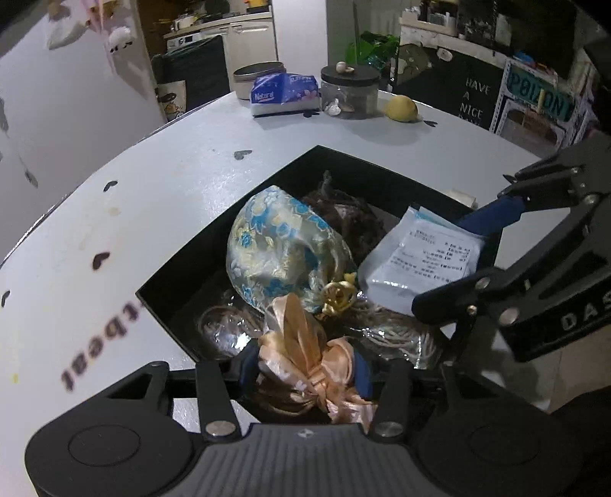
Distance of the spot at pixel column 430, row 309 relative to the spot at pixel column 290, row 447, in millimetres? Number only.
99
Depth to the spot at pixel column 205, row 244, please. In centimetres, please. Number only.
19.2
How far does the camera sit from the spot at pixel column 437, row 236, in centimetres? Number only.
17.0
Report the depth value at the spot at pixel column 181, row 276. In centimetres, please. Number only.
18.6
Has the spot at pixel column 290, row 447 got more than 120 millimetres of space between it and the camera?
No
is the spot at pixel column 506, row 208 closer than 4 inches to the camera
No
